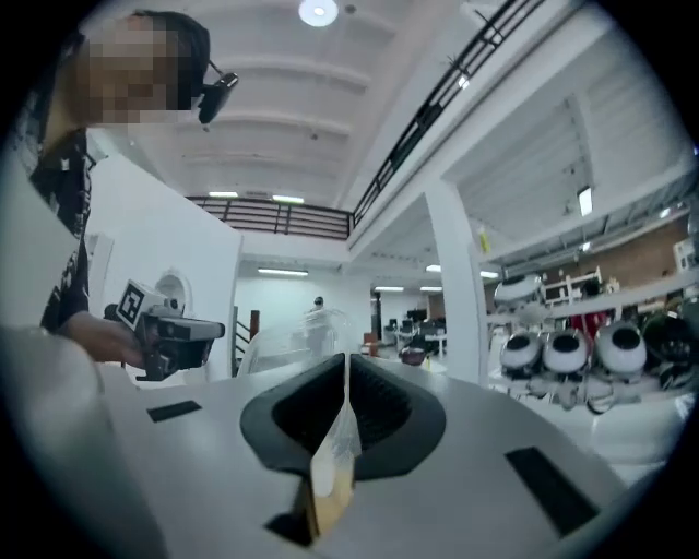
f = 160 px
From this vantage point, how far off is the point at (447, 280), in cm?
124.8

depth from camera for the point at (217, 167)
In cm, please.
445.5

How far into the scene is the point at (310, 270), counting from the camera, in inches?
179.7

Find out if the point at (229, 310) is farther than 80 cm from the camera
Yep

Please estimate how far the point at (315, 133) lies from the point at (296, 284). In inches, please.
162.0

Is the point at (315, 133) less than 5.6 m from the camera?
Yep

